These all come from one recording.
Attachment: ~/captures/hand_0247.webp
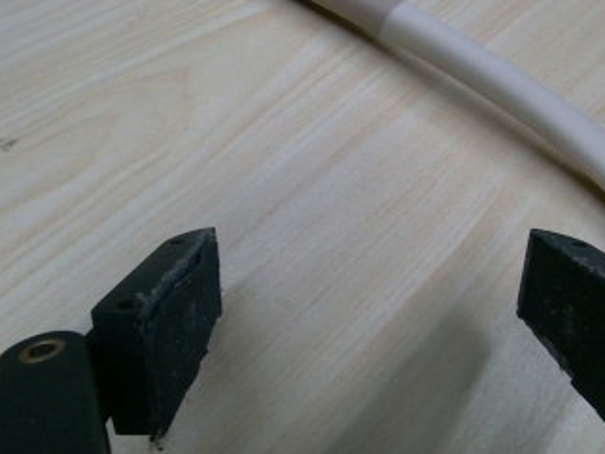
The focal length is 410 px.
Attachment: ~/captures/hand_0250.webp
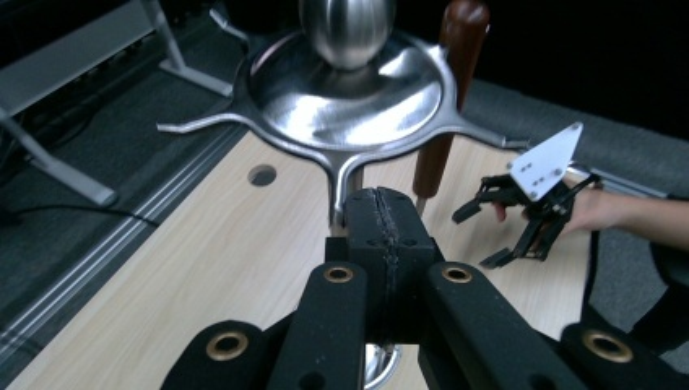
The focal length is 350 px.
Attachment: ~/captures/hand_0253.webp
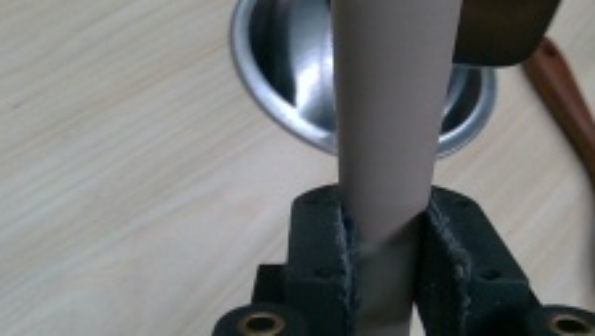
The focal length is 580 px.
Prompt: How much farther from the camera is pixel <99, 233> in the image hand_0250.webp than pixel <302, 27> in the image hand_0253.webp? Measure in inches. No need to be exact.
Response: 39 inches

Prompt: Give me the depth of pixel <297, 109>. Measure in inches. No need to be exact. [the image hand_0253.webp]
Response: about 11 inches

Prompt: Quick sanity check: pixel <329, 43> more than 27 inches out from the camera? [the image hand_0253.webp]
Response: no

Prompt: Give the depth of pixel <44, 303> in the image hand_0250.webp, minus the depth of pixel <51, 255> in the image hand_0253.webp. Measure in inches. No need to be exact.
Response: 37 inches

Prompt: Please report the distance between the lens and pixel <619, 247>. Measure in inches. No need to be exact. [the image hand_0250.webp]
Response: about 48 inches

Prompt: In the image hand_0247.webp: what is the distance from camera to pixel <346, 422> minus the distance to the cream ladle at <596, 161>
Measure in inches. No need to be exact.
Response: about -1 inch

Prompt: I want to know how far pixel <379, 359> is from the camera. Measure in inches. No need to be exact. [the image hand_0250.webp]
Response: about 17 inches

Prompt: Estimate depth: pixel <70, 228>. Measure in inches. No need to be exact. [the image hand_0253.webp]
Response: about 9 inches

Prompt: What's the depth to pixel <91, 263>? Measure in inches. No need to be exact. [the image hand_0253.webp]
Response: about 9 inches

